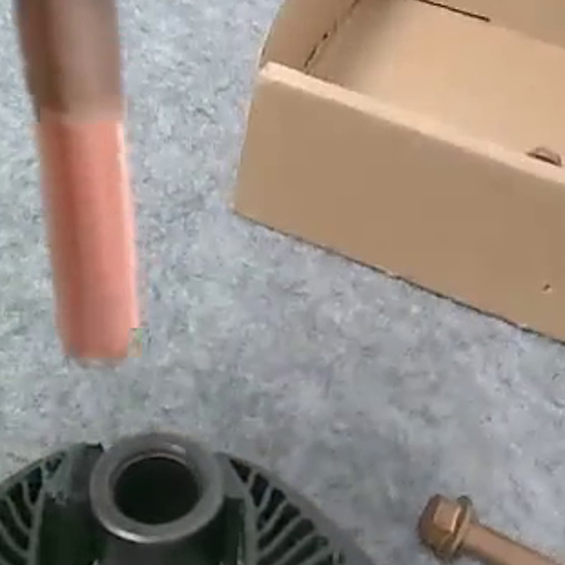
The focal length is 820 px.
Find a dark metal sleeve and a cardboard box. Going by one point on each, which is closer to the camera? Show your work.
Dark metal sleeve: at (155, 487), depth ≈ 11.4 cm
Cardboard box: at (463, 31), depth ≈ 40.4 cm
Comparison: 11.4 < 40.4
Closer to the camera: dark metal sleeve
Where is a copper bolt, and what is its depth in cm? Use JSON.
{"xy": [451, 529], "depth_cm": 24.2}
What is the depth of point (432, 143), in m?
0.259
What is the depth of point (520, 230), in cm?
27.0
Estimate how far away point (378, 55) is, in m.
0.386
